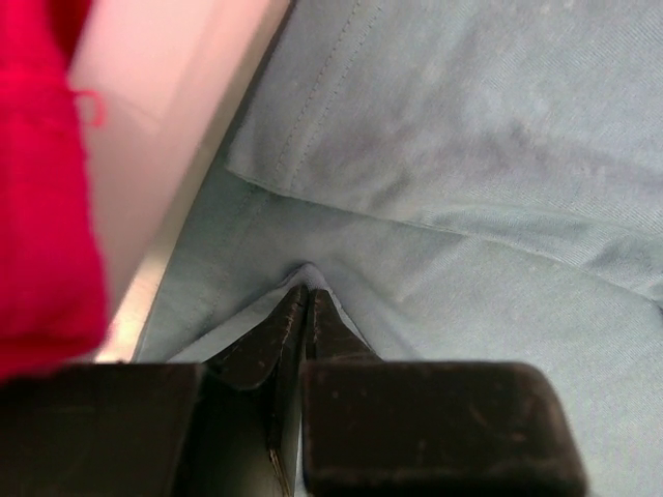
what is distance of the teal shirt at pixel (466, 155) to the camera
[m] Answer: approx. 0.131 m
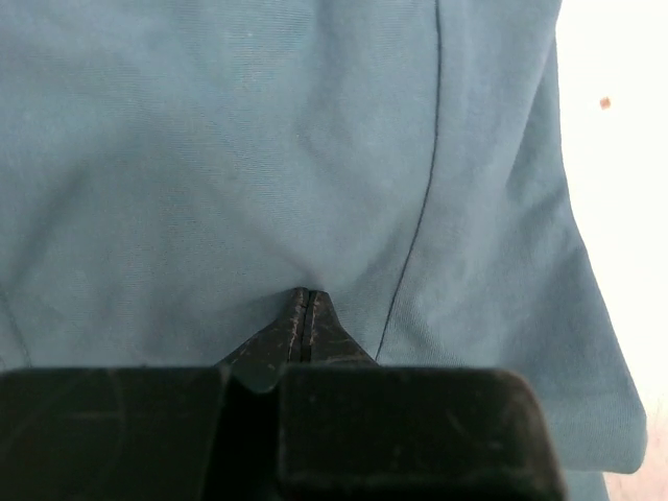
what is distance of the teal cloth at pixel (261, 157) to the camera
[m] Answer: approx. 0.129 m
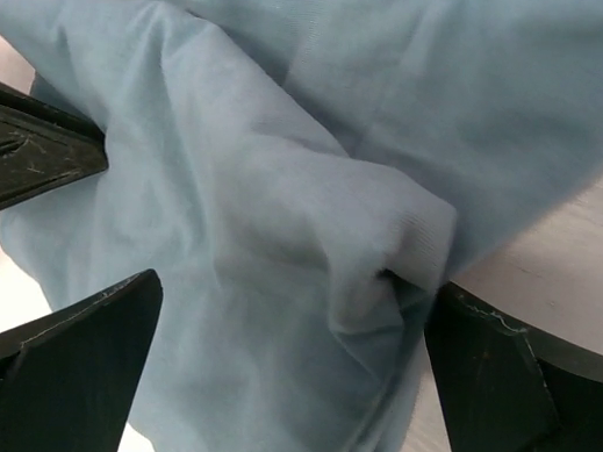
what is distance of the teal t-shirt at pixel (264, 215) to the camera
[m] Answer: approx. 0.122 m
